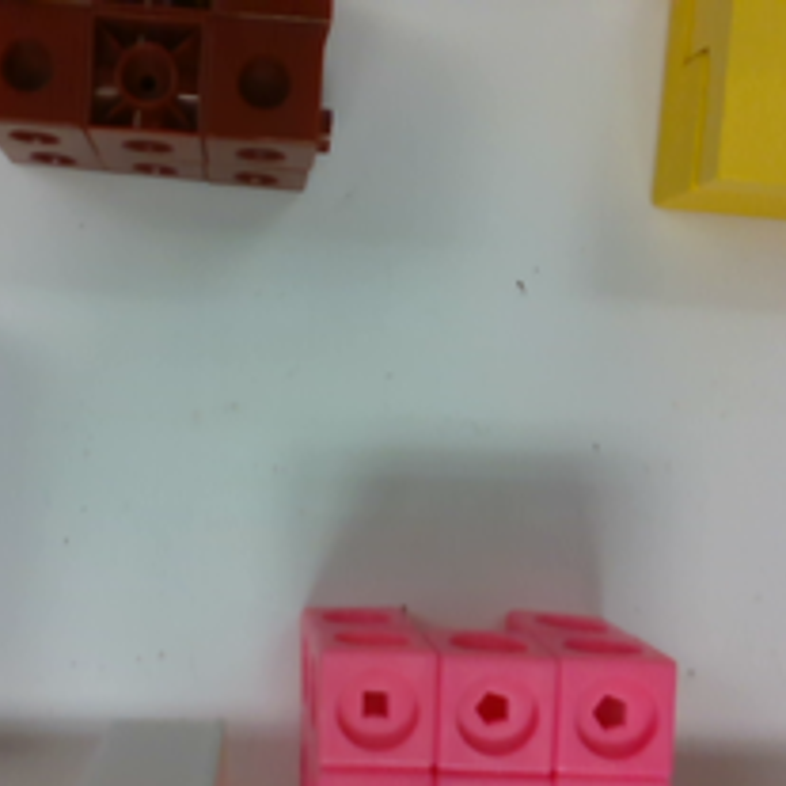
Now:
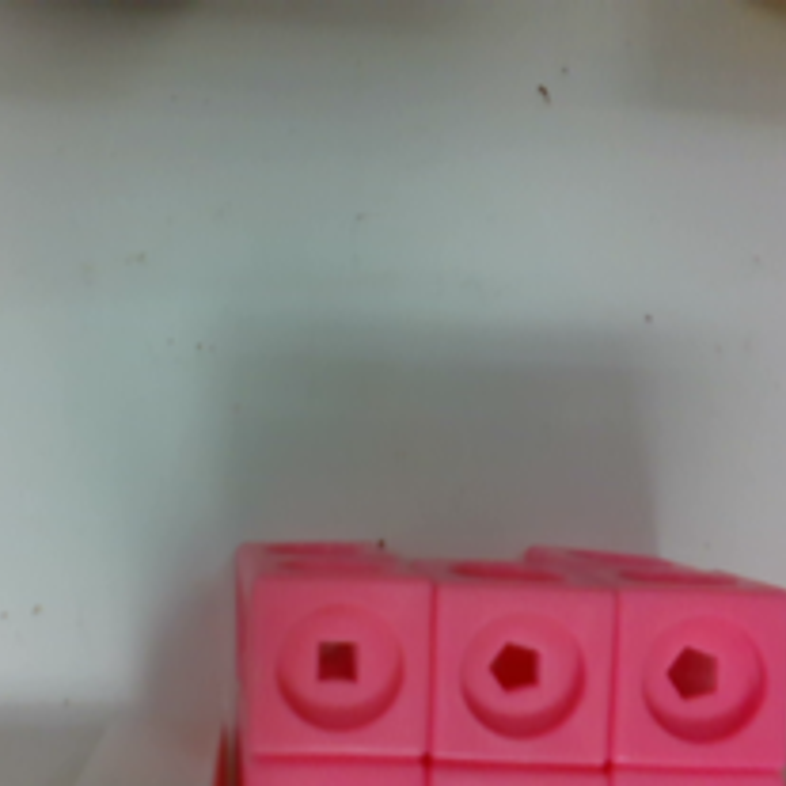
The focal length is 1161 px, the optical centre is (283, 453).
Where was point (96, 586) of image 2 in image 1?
[202, 638]
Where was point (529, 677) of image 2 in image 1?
[502, 714]
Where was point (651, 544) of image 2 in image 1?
[597, 607]
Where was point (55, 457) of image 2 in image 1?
[173, 547]
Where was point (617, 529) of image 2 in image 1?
[574, 597]
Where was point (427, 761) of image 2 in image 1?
[434, 770]
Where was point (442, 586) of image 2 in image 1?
[444, 656]
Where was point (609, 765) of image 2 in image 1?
[553, 773]
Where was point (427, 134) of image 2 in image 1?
[437, 316]
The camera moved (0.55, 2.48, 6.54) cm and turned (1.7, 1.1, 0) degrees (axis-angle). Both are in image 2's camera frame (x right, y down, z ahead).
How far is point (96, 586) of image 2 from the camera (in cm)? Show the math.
Same point in image 1: (202, 638)
Lens distortion: small
Corrected for the turn = (202, 638) rotated by (-1.7, -1.1, 0) degrees = (179, 674)
Disparity in y = 674 − 586 = 88 px
Pixels from centre = 674 − 453 = 221 px
Depth = (focal length × move down − pixels from centre × move ahead) / disparity = (1161 × 2.48 − 221 × 6.54) / 88 = (2879.28 − 1445.34) / 88 = 1433.94 / 88 = 16.3 cm
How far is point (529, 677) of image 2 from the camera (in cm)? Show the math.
Same point in image 1: (502, 714)
Lens distortion: small
Corrected for the turn = (502, 714) rotated by (-1.7, -1.1, 0) degrees = (480, 749)
Disparity in y = 749 − 677 = 72 px
Pixels from centre = 749 − 453 = 296 px
Depth = (focal length × move down − pixels from centre × move ahead) / disparity = (1161 × 2.48 − 296 × 6.54) / 72 = (2879.28 − 1935.84) / 72 = 943.44 / 72 = 13.1 cm
